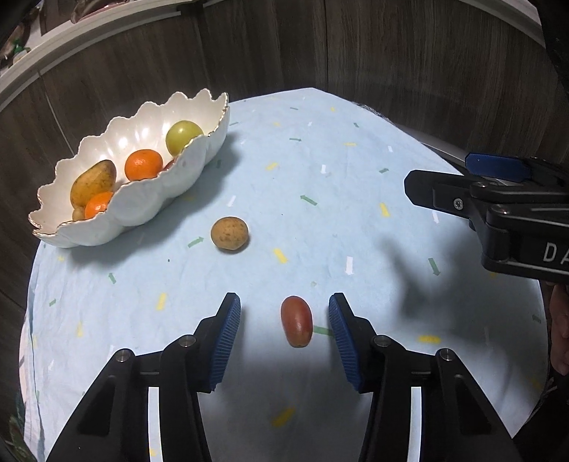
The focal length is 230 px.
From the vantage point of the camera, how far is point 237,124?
31.7 centimetres

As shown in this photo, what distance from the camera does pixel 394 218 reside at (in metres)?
0.17

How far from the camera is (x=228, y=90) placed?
0.56 metres

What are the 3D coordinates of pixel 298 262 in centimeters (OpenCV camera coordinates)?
(1.0, 2.2, 15.7)

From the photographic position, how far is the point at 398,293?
0.437 ft

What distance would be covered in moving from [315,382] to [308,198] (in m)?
0.15

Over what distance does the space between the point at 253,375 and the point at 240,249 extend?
3.61 inches

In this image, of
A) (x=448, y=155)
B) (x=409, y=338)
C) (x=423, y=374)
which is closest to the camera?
(x=423, y=374)

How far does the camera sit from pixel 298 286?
14.5 centimetres

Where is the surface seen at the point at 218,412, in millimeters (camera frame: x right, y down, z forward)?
(-37, 102, 94)

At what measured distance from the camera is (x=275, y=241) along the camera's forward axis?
6.74 inches

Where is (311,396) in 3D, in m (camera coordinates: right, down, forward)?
(0.015, 0.090, 0.099)

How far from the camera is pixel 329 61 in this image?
36.6 centimetres

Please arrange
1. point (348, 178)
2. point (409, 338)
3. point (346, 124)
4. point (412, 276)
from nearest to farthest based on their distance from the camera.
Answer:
1. point (409, 338)
2. point (412, 276)
3. point (348, 178)
4. point (346, 124)

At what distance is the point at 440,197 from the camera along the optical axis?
85 mm

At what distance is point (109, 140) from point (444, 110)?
1.938 feet

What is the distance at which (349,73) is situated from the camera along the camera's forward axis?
1.201ft

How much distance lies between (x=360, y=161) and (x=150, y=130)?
0.32 meters

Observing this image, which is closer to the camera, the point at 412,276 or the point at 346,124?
the point at 412,276

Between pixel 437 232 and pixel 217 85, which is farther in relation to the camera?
pixel 217 85

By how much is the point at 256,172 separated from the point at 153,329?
0.18 meters

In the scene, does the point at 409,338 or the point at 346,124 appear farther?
the point at 346,124

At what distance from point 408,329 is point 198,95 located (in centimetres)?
35.7
